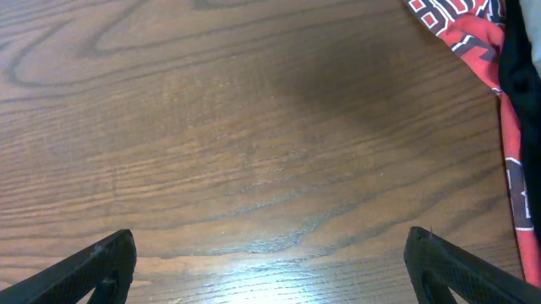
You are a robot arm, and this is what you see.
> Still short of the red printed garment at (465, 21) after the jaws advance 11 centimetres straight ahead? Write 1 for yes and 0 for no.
1
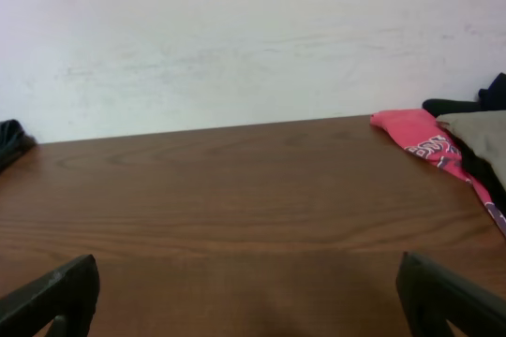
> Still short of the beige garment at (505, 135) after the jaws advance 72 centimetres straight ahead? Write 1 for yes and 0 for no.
0
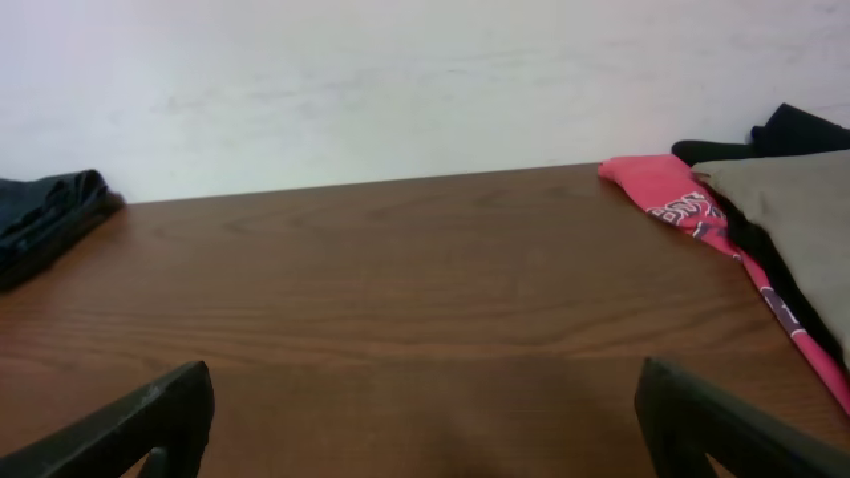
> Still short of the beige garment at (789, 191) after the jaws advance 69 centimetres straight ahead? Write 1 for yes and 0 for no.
0
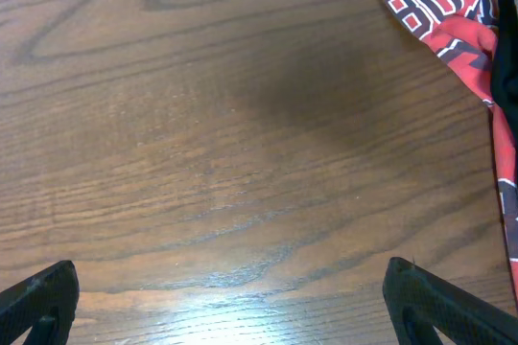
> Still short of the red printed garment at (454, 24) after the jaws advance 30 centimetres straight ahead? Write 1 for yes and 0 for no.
0
